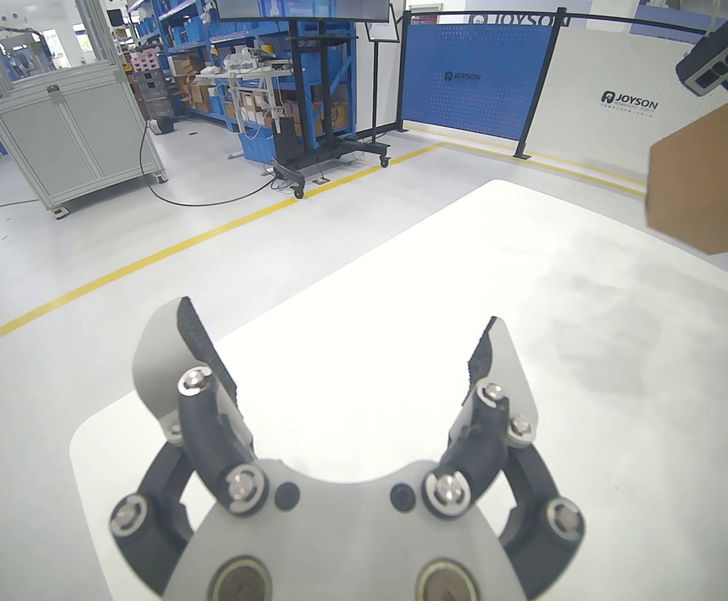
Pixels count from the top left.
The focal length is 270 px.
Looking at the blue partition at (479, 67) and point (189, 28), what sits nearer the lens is the blue partition at (479, 67).
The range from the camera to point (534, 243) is 0.52m.
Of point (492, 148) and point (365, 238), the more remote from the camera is point (492, 148).
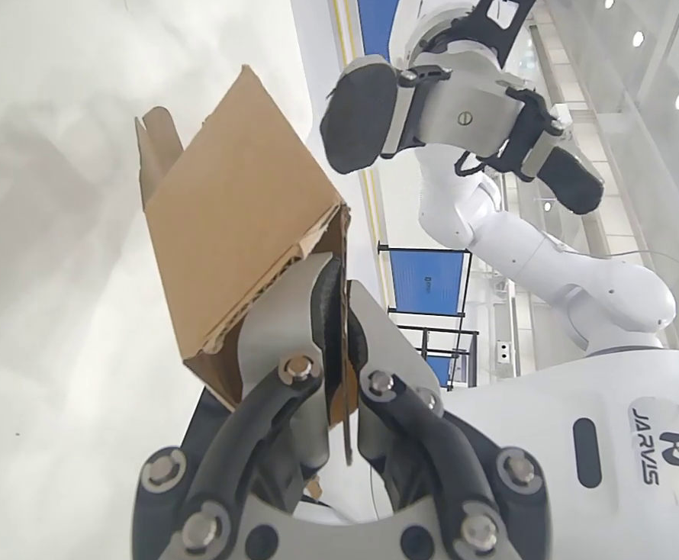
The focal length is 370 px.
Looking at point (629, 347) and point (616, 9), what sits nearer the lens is point (629, 347).
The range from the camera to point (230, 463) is 0.07m.
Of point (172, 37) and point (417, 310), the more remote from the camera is point (417, 310).
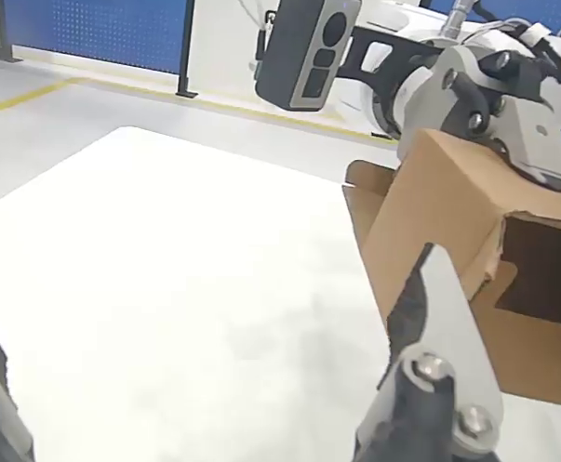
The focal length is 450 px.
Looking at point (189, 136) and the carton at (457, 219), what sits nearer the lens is the carton at (457, 219).
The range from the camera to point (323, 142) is 2.85m.
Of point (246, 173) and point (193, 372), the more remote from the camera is point (246, 173).
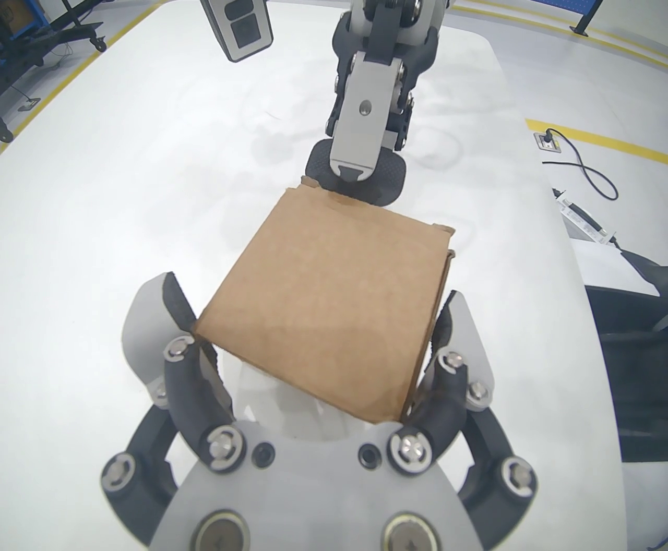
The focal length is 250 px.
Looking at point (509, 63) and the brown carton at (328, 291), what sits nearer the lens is the brown carton at (328, 291).
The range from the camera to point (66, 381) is 0.15m.
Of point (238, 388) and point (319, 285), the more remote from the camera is point (238, 388).
